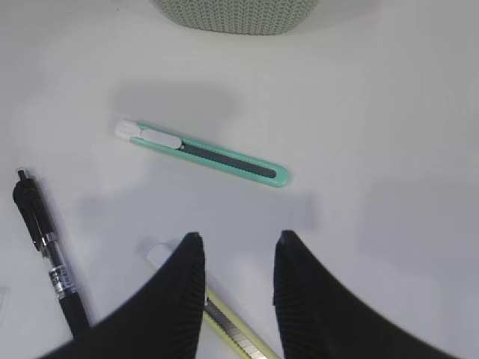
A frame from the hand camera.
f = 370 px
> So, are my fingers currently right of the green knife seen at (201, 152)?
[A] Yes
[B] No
A
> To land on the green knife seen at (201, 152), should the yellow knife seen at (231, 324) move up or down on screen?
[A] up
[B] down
A
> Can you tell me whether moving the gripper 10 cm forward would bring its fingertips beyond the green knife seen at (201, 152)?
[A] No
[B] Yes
A
